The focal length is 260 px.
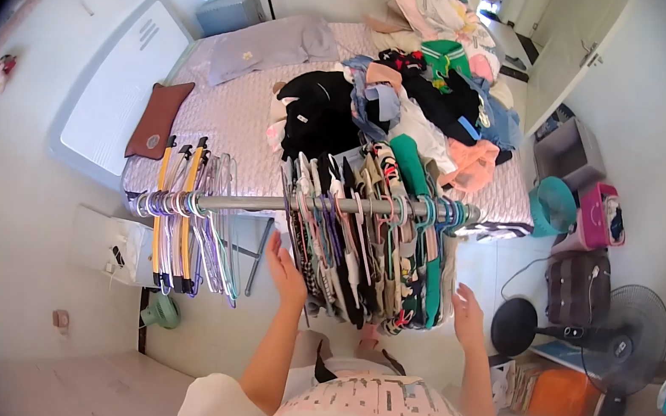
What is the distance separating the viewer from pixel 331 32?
1.177 meters

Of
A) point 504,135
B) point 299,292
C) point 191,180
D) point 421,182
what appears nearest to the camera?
point 299,292

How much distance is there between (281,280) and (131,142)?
1.193m

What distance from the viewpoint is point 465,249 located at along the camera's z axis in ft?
4.336

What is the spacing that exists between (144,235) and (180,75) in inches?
36.63

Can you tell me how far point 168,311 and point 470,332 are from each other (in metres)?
1.329

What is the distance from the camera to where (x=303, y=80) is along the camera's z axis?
88.7 cm

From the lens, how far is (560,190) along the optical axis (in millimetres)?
1053

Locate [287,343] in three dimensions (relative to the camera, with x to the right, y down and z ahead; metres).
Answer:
(-0.084, 0.241, 0.418)

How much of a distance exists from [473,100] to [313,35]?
841 mm

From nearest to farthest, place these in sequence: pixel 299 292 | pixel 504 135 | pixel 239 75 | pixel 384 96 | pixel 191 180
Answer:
pixel 299 292 < pixel 191 180 < pixel 384 96 < pixel 504 135 < pixel 239 75

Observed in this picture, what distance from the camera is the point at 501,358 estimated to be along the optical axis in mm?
991

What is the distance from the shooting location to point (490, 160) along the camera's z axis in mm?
884

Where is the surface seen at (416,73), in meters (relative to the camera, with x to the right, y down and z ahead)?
(0.325, -0.545, 0.906)

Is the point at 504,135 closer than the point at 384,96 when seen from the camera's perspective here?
No

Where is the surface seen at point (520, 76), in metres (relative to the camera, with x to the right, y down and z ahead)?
(1.531, -1.137, 1.543)

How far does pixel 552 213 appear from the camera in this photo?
3.728 feet

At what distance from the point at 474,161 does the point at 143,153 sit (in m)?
1.487

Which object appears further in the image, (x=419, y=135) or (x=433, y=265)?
(x=419, y=135)

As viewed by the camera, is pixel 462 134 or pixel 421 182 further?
pixel 462 134

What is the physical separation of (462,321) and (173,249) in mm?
629

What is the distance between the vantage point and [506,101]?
3.189 feet

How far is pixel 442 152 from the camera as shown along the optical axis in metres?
0.903
